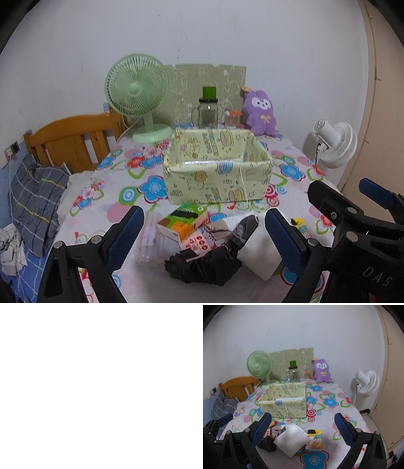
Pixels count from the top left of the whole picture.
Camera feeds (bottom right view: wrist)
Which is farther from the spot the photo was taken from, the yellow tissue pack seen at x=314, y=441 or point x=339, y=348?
point x=339, y=348
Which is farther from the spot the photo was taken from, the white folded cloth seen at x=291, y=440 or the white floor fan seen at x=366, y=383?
the white floor fan
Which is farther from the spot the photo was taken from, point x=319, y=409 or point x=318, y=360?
point x=318, y=360
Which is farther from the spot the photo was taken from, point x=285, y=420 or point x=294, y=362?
point x=294, y=362
